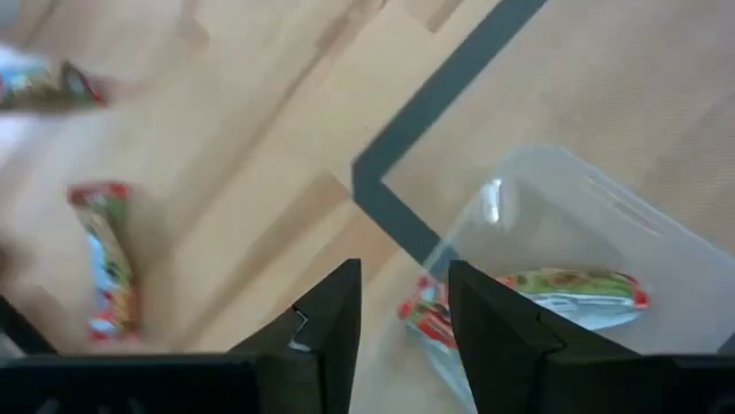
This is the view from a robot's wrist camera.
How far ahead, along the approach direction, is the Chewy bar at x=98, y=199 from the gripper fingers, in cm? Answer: About 17.9 centimeters.
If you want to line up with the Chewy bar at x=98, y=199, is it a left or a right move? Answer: Left.
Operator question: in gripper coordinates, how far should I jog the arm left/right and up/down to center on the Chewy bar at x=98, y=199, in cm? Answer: Left by 22.6 centimeters, down by 3.6 centimeters.
